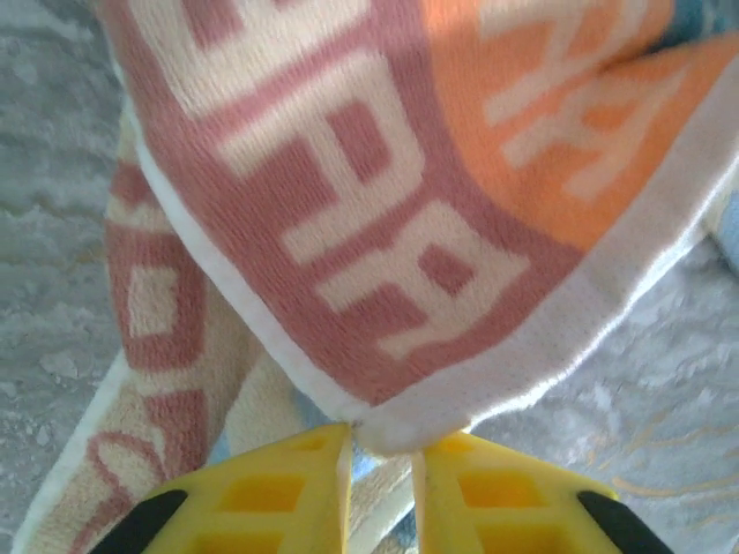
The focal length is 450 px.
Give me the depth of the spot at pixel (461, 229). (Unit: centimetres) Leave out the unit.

11

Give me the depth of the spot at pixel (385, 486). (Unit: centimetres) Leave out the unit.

11

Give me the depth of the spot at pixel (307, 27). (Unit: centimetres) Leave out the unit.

9

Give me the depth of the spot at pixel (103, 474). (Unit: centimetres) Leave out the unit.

13

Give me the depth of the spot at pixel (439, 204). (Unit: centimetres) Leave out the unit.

11

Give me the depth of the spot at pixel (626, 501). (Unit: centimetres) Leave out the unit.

15

